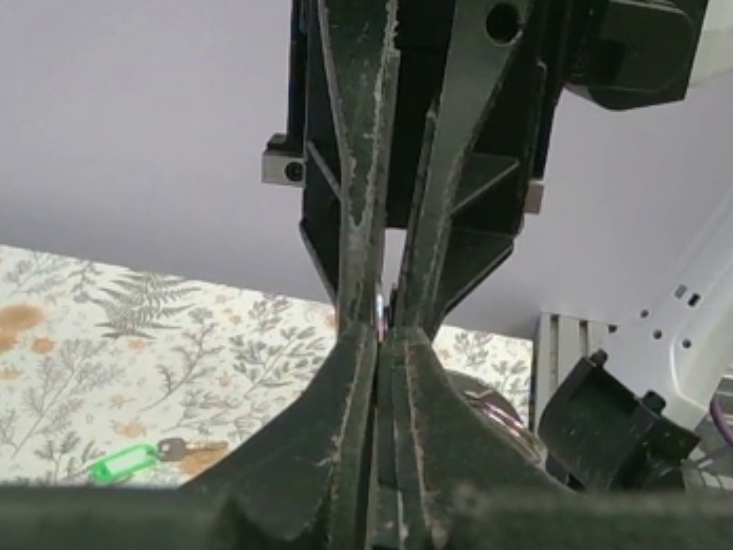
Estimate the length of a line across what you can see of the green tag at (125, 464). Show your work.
Physical size ≈ 4.7 cm
Edges: (94, 477), (156, 453)
Apparent size = √((156 - 94)² + (477 - 453)²) = 66 px
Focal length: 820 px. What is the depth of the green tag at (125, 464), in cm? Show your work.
Distance = focal length · physical size / apparent size = 820 · 4.7 / 66 = 58.4 cm
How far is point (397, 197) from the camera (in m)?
0.176
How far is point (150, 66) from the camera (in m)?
0.814
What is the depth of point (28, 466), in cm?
59.7
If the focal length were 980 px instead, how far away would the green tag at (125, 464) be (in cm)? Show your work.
Distance = focal length · physical size / apparent size = 980 · 4.7 / 66 = 69.8 cm
